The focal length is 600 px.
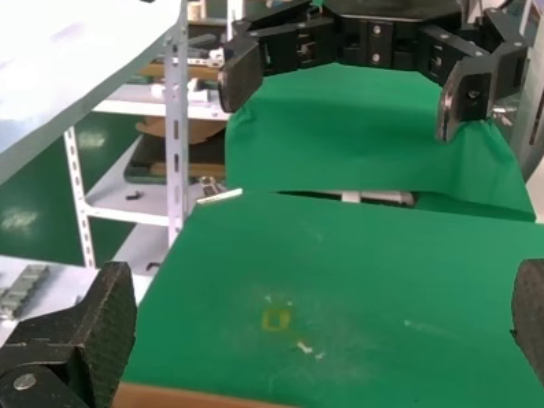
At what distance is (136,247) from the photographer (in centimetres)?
188.8

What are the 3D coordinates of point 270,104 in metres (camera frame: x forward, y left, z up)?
(1.346, 0.003, 0.219)

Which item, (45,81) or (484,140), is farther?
(484,140)

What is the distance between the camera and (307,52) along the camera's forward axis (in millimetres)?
331

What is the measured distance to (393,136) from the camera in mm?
1344

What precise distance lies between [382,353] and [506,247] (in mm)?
293

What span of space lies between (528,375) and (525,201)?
77.1 centimetres

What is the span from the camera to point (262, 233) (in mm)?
829

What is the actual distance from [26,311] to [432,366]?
0.558 meters

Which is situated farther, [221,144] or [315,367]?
[221,144]

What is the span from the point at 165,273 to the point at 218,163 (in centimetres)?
100.2

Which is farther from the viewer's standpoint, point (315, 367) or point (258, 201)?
point (258, 201)

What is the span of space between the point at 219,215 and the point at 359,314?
0.270 metres

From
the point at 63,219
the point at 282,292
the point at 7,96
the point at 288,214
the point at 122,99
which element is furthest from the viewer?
the point at 63,219

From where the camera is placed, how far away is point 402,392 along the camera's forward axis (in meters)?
0.596

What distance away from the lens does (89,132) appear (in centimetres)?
294.5

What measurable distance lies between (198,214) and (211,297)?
0.617ft

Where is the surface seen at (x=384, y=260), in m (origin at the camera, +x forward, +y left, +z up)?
(0.786, -0.149, -0.076)

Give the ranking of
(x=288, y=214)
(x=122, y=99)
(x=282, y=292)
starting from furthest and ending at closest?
(x=122, y=99) > (x=288, y=214) > (x=282, y=292)

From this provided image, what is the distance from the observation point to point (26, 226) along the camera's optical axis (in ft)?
7.276

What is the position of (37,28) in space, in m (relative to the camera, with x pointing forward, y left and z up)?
(0.626, 0.241, 0.180)

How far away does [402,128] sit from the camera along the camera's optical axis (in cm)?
133.2

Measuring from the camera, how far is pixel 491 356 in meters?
0.645
